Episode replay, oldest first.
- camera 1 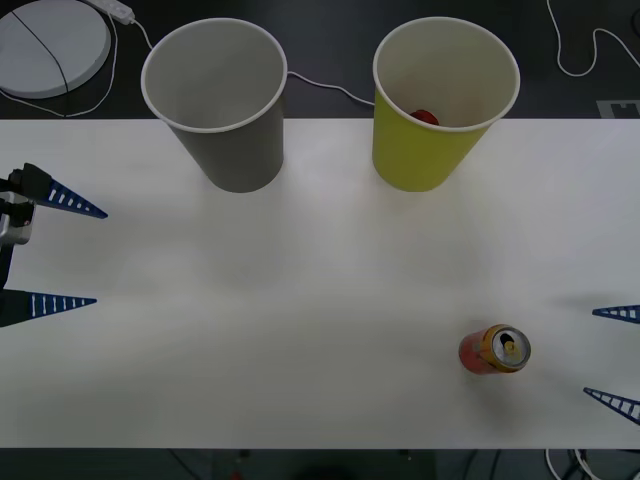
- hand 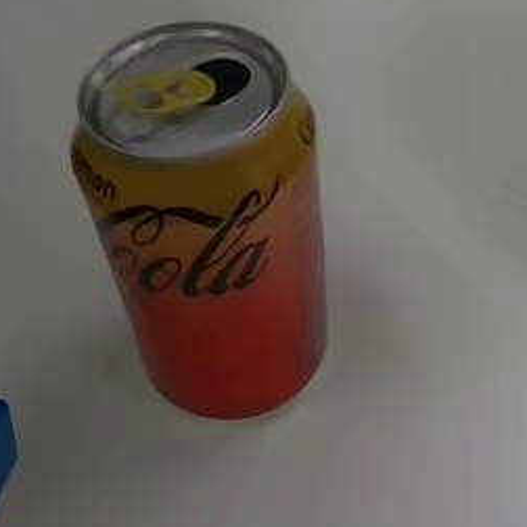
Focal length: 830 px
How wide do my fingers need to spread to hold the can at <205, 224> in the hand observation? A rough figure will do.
about 6 cm
